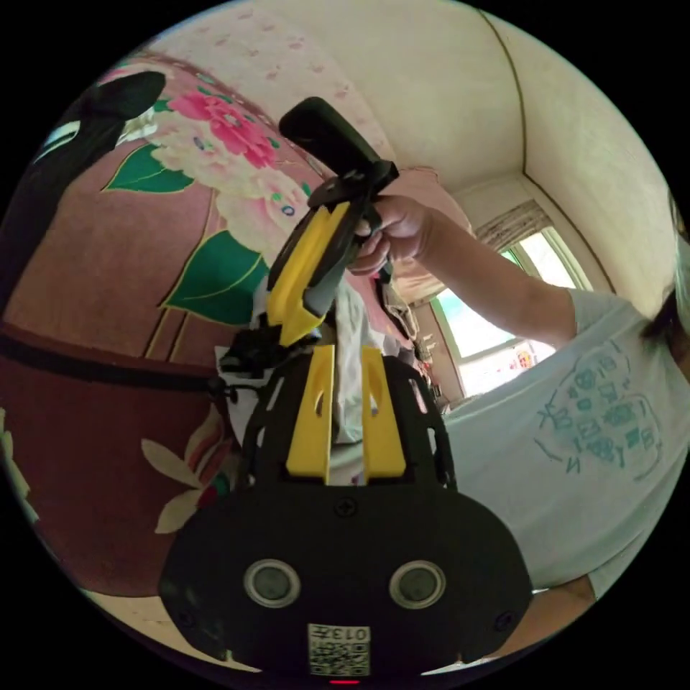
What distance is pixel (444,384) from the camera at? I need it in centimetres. Maybe 168.6cm.
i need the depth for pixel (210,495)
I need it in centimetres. Roughly 13.4cm.
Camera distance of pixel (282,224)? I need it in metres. Around 0.459m.
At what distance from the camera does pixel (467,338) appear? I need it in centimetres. Close to 181.3cm.
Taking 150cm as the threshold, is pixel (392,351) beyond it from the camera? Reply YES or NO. NO
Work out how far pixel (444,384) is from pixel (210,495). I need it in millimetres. Estimated: 1854mm.
